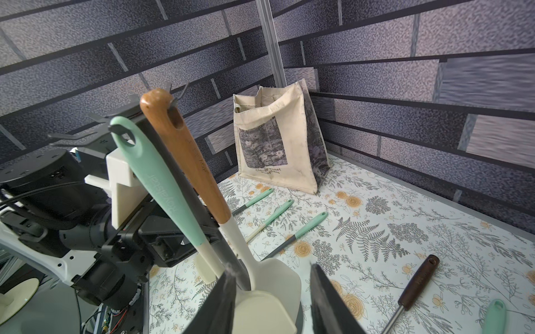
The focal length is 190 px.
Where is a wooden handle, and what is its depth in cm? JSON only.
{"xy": [166, 120], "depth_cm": 13.3}
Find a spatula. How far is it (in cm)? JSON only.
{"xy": [274, 279], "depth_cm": 28.3}
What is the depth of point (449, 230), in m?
0.40
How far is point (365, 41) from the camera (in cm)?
47.6
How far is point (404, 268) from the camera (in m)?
0.38
